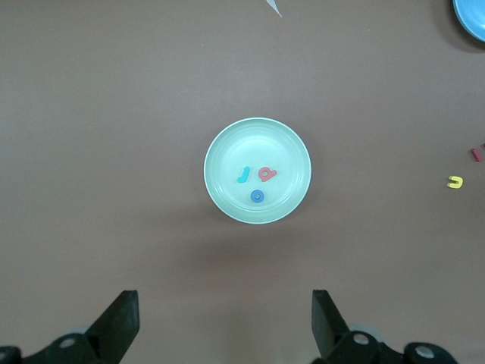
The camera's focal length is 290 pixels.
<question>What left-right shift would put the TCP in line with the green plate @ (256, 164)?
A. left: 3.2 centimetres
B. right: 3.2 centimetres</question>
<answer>B.</answer>
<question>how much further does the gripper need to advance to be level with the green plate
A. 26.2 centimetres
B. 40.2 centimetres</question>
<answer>B.</answer>
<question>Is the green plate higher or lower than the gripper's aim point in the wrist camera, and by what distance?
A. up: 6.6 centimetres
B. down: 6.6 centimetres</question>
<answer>A.</answer>
